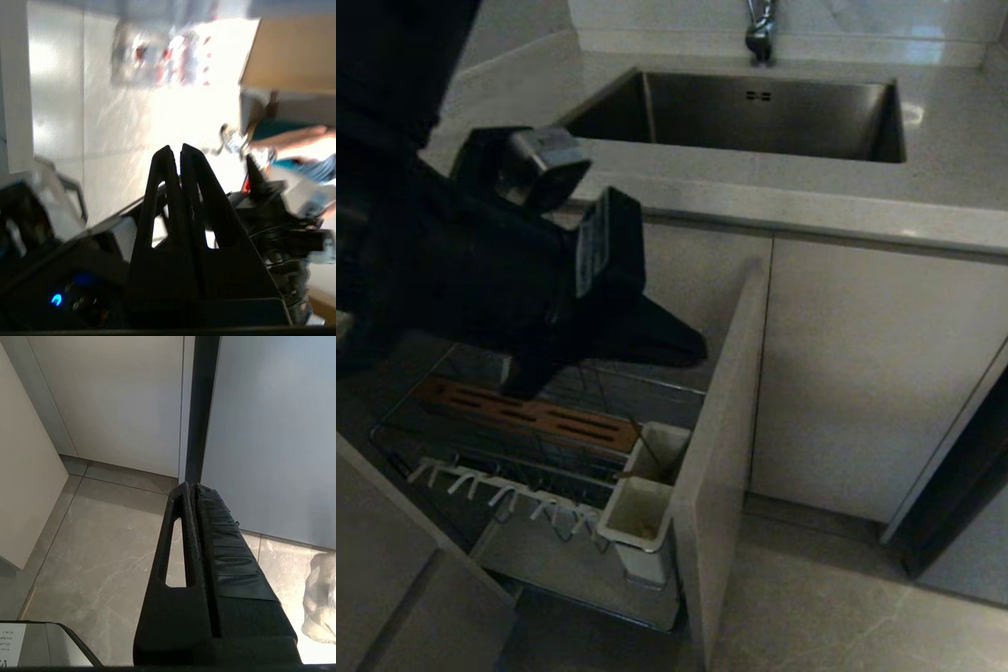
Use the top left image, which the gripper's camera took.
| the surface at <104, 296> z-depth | 48 cm |
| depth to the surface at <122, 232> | 56 cm |
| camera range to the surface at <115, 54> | 122 cm |
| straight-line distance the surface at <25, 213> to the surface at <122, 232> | 43 cm |
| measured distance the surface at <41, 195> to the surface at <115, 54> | 69 cm |
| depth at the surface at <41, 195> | 79 cm |
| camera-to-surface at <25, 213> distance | 84 cm |
